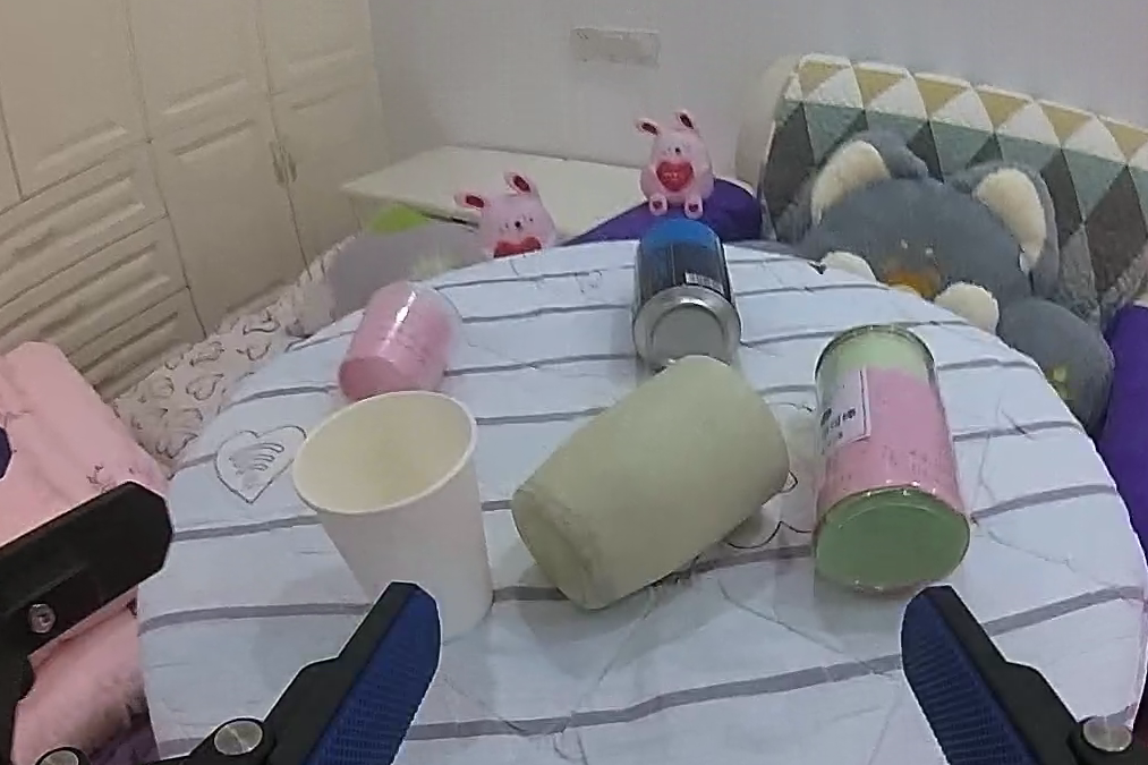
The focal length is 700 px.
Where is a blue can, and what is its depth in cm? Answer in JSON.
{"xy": [682, 278], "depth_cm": 40.8}
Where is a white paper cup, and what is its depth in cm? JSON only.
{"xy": [387, 477], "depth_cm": 27.3}
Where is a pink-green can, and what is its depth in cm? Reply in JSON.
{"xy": [891, 503], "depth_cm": 25.7}
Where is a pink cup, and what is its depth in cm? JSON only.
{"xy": [399, 349], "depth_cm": 37.2}
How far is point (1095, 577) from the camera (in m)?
0.285
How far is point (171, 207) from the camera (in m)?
1.495
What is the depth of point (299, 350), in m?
0.463
